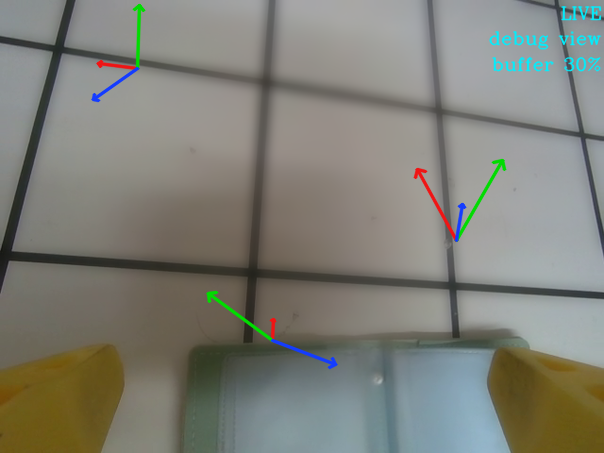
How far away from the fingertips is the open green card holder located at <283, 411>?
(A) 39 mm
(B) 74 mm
(B)
